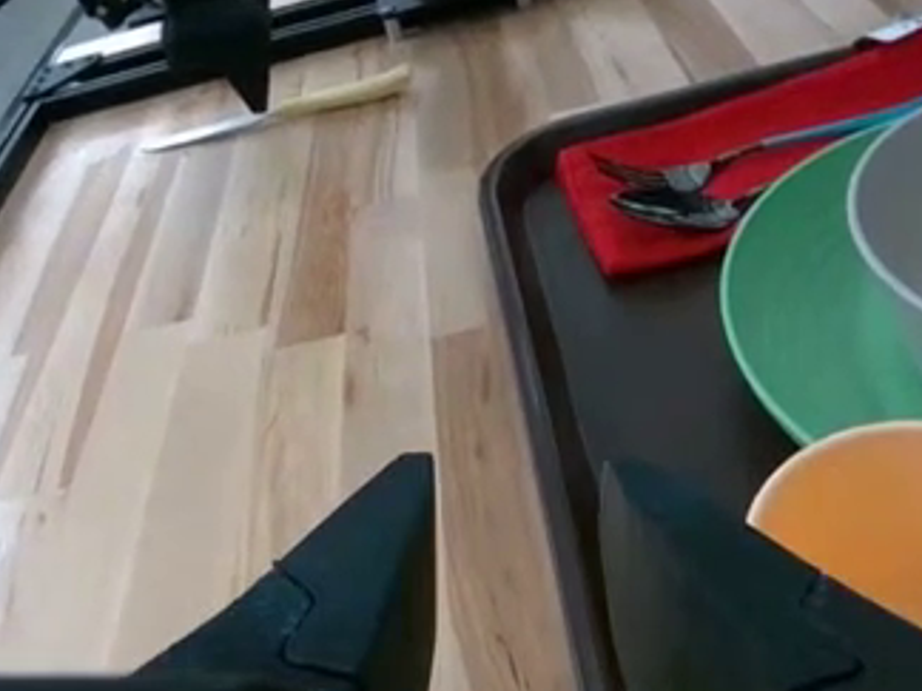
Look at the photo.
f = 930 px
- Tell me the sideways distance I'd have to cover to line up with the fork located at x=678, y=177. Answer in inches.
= right by 4.3
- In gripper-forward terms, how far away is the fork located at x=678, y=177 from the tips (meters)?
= 0.388
